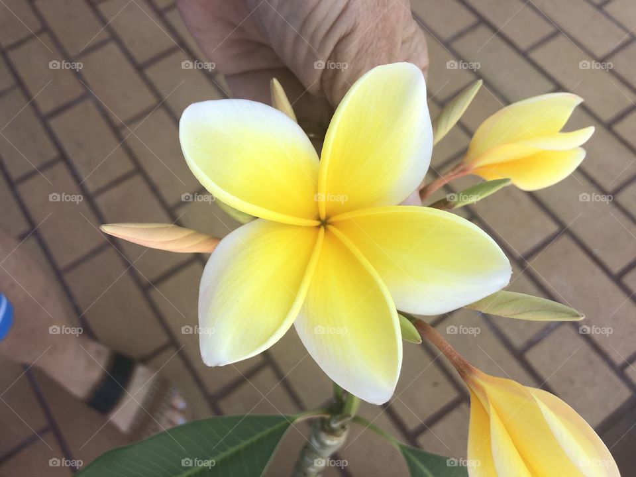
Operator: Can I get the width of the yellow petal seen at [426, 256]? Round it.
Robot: 0.03m
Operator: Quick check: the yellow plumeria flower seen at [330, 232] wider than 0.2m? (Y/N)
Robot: N
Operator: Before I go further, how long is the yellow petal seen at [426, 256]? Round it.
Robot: 0.05m
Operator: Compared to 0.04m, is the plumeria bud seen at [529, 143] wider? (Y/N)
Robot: N
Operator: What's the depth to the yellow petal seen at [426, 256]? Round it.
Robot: 0.19m
